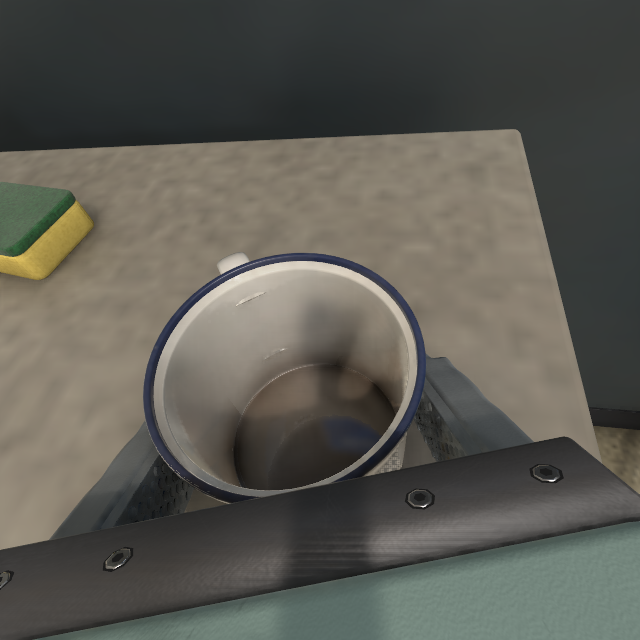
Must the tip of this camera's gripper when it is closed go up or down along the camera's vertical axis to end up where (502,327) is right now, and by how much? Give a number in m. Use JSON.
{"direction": "up", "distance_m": 0.023}

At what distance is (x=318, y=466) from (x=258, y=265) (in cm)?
9.4

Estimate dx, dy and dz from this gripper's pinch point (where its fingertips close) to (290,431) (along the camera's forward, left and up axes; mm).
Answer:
(4, 6, -26)

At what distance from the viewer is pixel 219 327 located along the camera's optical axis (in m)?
0.15

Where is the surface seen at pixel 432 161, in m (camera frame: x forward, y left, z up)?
(0.303, -0.087, 0.123)

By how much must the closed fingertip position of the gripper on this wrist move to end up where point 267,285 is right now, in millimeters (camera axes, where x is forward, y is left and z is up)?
(-29, 13, 41)

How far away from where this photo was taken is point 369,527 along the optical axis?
60mm

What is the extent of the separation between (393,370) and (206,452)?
0.258ft

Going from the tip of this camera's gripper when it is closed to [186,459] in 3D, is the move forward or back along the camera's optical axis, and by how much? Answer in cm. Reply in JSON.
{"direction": "back", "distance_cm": 7.3}

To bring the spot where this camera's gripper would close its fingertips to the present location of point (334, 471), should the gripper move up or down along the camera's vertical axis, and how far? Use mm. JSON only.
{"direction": "down", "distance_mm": 40}

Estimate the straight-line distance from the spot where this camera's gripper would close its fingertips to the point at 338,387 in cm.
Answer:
2.3

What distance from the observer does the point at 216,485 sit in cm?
10.4

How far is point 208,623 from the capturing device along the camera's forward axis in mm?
49

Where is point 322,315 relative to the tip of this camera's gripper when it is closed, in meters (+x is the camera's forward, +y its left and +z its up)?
(-0.013, -0.009, 0.029)

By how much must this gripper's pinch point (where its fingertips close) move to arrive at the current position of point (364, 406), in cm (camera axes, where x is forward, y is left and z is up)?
(0.6, -2.9, -1.5)

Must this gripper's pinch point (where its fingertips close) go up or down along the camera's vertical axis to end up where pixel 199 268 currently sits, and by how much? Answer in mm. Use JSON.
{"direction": "up", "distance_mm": 63}

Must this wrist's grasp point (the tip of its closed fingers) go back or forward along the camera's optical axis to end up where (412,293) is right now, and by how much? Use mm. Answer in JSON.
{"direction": "forward", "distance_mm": 48}

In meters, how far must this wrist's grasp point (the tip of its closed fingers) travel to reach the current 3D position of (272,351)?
0.02

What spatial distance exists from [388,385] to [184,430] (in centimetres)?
9.0

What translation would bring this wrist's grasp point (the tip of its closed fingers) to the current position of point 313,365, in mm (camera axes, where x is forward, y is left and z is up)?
(23, -4, 3)
